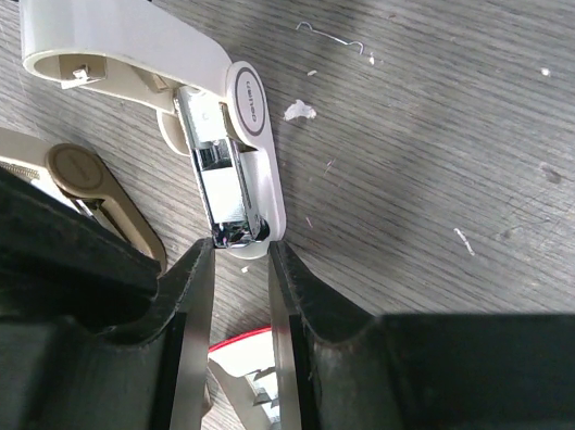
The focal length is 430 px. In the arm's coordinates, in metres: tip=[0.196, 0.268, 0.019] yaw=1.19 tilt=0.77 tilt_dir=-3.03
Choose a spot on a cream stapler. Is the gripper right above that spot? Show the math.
Cream stapler: pixel (69, 172)
Where the gripper would land: (242, 248)
Gap right in the image ≈ -0.067 m
Gap up in the image ≈ 0.025 m
Image right, in the arm's axes = (cos(yaw), sin(yaw)) = (cos(1.19), sin(1.19)) = (0.372, 0.928)
Image up, in the arm's axes = (-sin(yaw), cos(yaw)) = (-0.928, 0.372)
Move = gap right * image right + gap up * image up = -0.067 * (0.372, 0.928) + 0.025 * (-0.928, 0.372) = (-0.048, -0.053) m
Goal = tip + move = (0.196, 0.268) + (-0.048, -0.053) = (0.148, 0.215) m
Length of the move = sqrt((-0.048)^2 + (-0.053)^2) = 0.072 m
Lined up (within 0.02 m)? 0.072 >= 0.02, so no
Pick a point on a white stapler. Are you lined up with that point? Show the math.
White stapler: pixel (92, 35)
Where the gripper would land: (242, 248)
Gap right in the image ≈ 0.001 m
Gap up in the image ≈ 0.063 m
Image right, in the arm's axes = (cos(yaw), sin(yaw)) = (cos(1.19), sin(1.19)) = (0.372, 0.928)
Image up, in the arm's axes = (-sin(yaw), cos(yaw)) = (-0.928, 0.372)
Move = gap right * image right + gap up * image up = 0.001 * (0.372, 0.928) + 0.063 * (-0.928, 0.372) = (-0.058, 0.024) m
Goal = tip + move = (0.196, 0.268) + (-0.058, 0.024) = (0.138, 0.292) m
Length of the move = sqrt((-0.058)^2 + 0.024^2) = 0.063 m
Lined up (within 0.02 m)? 0.063 >= 0.02, so no
